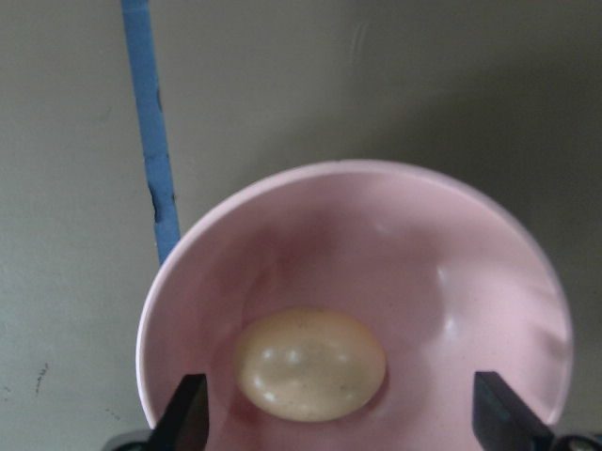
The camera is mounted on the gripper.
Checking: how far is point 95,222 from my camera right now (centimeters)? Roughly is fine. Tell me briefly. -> The camera is separated from point 95,222 by 18 centimetres.
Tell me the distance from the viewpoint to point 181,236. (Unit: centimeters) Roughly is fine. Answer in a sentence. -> The distance between the camera and point 181,236 comes out to 18 centimetres.
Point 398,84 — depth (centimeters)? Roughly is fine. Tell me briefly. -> The camera sees point 398,84 at a depth of 17 centimetres.
